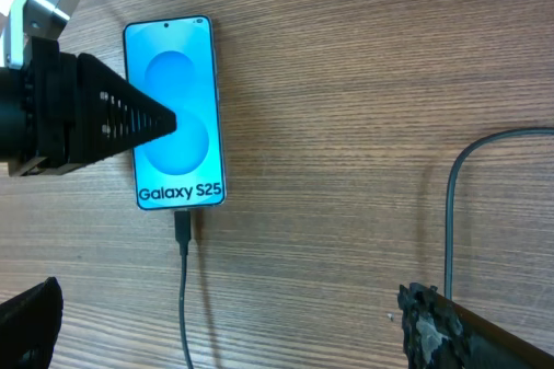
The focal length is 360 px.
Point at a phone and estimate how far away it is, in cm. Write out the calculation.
Pixel: (169, 46)
Edges: (166, 20), (182, 207)
Size in the image = √((182 − 166)² + (207 − 20)²) = 188 px
Physical size ≈ 14.1 cm
Depth = focal length × physical size ÷ size in the image = 360 × 14.1 ÷ 188 = 27.0 cm
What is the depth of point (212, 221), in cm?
28.1
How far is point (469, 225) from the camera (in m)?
0.221
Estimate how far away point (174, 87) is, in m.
0.266
